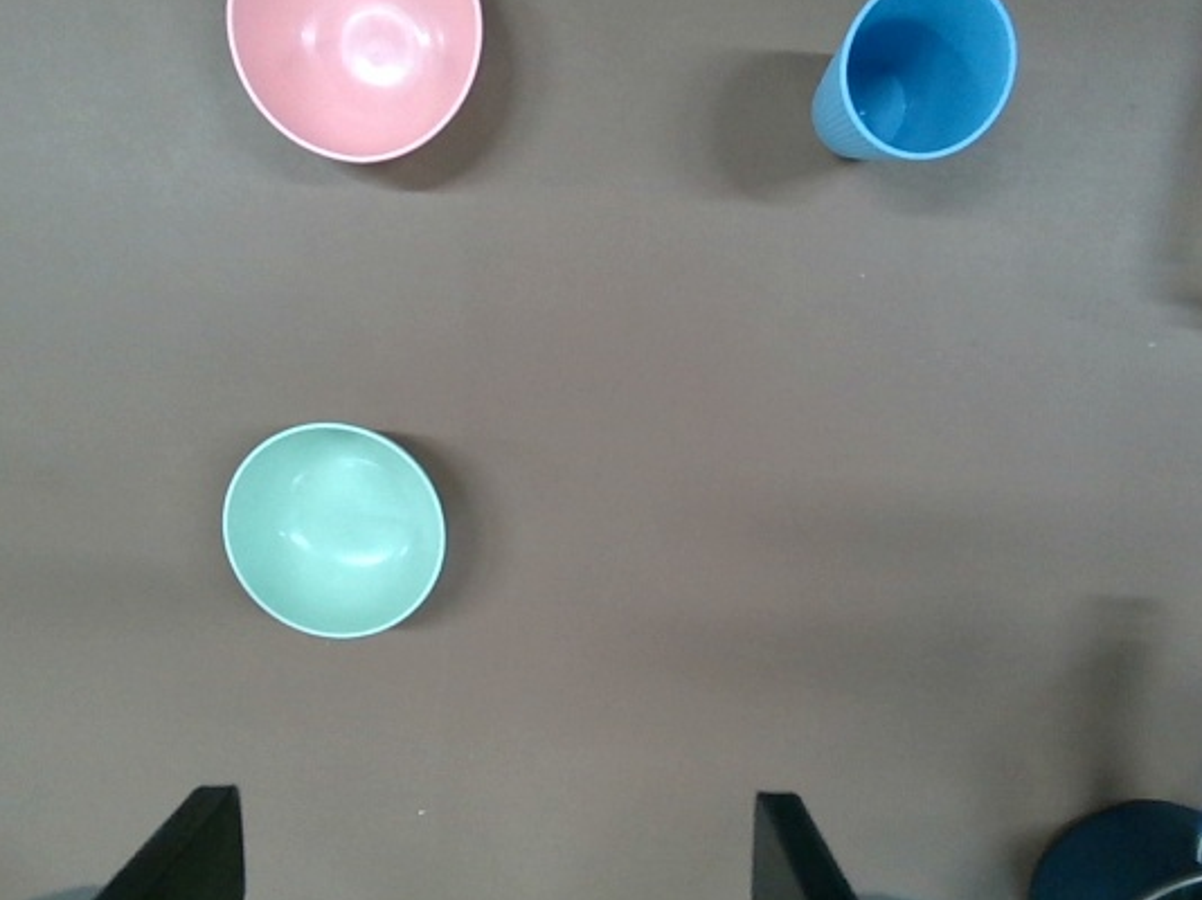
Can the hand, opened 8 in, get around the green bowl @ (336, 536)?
yes
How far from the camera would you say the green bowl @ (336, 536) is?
0.579 m
